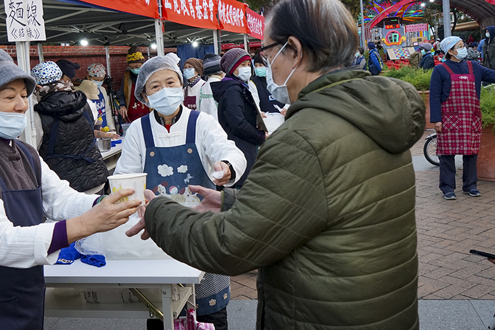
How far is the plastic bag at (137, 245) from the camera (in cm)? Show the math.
Endpoints: (105, 256), (170, 256)
Physical size: about 33.9 cm
Apparent size = 170 - 105 = 65 px
Focal length: about 520 px
Distance from the camera = focal length * physical size / apparent size = 520 * 33.9 / 65 = 271.2 cm
